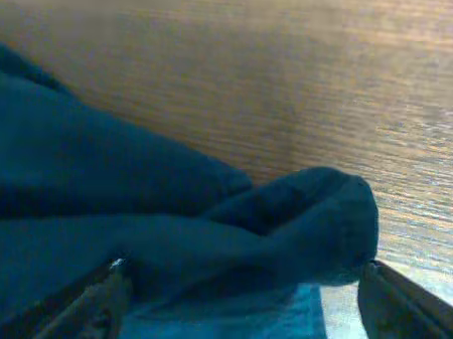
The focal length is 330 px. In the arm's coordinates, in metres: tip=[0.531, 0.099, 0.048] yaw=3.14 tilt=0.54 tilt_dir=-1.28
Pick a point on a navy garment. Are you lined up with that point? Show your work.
Navy garment: pixel (62, 189)
Going straight down, the gripper lands at: (256, 255)
Offset right in the picture ≈ -0.095 m
Offset up in the picture ≈ 0.024 m
Picture right, in the arm's axes = (cos(yaw), sin(yaw)) = (cos(3.14), sin(3.14)) = (-1.000, 0.002)
Picture up, in the arm's axes = (-sin(yaw), cos(yaw)) = (-0.002, -1.000)
Move = offset right × picture right + offset up × picture up = -0.095 × (-1.000, 0.002) + 0.024 × (-0.002, -1.000) = (0.095, -0.024) m
Target = tip + move = (0.531, 0.099) + (0.095, -0.024) = (0.626, 0.075) m
Length of the move = √(0.095² + (-0.024)²) = 0.098 m
Lined up (within 0.02 m)? 0.098 ≥ 0.02, so no
